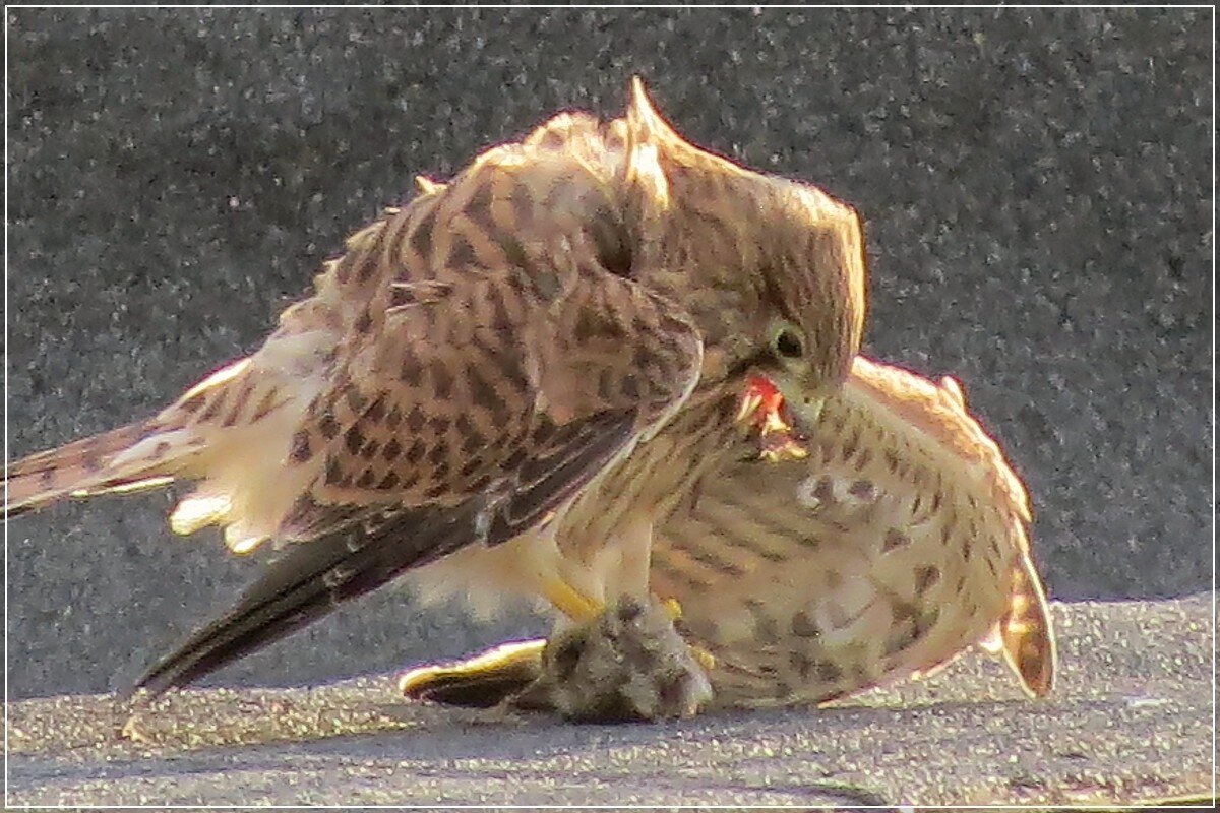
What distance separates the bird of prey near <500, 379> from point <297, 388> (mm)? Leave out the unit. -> 77
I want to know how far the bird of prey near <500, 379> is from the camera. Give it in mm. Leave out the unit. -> 785
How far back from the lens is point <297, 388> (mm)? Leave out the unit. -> 827
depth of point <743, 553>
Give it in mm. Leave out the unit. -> 851
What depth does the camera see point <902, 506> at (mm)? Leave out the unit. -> 857
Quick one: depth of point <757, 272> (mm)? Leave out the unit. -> 820
